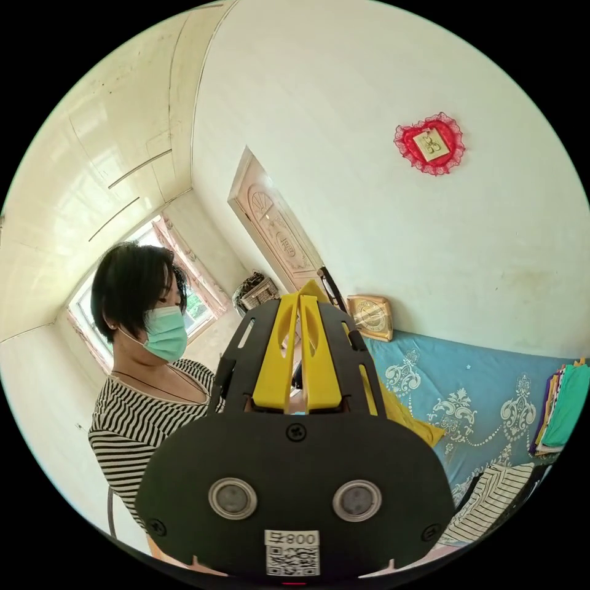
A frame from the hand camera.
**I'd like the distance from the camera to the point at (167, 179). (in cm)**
178

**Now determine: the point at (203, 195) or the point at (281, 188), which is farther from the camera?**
point at (203, 195)

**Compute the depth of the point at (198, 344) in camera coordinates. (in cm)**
295

